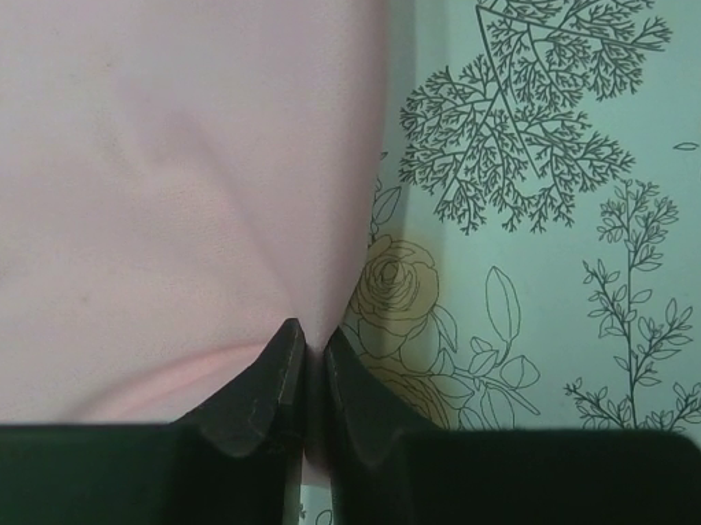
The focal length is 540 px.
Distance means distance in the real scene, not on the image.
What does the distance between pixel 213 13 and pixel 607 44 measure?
10.7 cm

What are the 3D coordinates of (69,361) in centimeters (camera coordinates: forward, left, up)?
(16.4, 8.9, -3.1)

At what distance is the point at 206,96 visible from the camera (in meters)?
0.15

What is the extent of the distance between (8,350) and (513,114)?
17.2 cm

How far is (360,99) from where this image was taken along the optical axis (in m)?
0.14

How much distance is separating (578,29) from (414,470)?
14.1 cm

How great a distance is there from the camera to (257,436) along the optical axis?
2.84 inches

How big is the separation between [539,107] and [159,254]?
0.11 m

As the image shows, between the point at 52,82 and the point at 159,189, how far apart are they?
0.171ft

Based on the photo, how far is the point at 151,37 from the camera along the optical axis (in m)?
0.16

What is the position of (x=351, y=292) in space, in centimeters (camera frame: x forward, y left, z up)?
(14.4, 0.0, -0.8)

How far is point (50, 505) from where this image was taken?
2.9cm

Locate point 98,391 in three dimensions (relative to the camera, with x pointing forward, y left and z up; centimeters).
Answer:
(16.3, 7.9, -4.0)

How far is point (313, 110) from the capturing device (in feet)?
0.47

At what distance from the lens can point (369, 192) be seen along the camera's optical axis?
5.71 inches

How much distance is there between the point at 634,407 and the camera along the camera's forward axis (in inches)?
5.57

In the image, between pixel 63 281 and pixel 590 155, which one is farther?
pixel 63 281

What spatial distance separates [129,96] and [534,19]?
117 mm

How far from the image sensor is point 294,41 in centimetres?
14.5

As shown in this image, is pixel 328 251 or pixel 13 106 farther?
pixel 13 106
